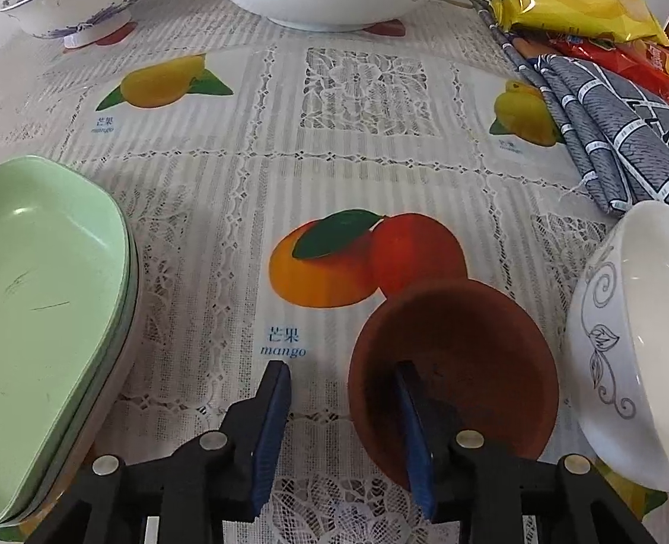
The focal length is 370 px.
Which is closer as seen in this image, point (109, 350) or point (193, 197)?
point (109, 350)

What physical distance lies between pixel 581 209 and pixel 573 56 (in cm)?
22.3

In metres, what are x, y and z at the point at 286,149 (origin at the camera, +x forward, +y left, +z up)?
(0.175, 0.024, 0.061)

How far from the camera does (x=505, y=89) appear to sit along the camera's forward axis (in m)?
0.218

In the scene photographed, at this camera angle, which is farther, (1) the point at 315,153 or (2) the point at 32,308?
(1) the point at 315,153

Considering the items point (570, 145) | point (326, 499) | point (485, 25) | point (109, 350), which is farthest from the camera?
point (485, 25)

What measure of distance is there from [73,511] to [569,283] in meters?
0.207

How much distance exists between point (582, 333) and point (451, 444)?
6.9 centimetres

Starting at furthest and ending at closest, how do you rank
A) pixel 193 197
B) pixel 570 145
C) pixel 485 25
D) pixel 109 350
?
pixel 485 25
pixel 570 145
pixel 193 197
pixel 109 350

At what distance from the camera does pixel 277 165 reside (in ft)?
0.556

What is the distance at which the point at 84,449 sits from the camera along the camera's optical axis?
8.7 cm

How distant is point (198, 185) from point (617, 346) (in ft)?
0.586

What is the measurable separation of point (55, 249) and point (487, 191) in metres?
0.209

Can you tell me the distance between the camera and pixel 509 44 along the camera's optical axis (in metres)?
0.261

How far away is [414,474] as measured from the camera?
78 mm

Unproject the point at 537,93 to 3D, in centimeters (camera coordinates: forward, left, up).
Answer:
(21.9, -15.1, 13.5)

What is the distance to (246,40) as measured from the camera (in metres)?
0.227

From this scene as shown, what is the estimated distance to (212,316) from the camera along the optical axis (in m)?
0.134

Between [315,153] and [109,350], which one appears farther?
[315,153]

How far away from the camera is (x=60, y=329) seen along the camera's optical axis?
111 mm

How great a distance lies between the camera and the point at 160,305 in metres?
0.134

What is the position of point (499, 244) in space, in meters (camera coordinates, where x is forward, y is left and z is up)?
(0.161, -0.078, 0.013)

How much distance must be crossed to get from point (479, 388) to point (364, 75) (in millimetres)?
192
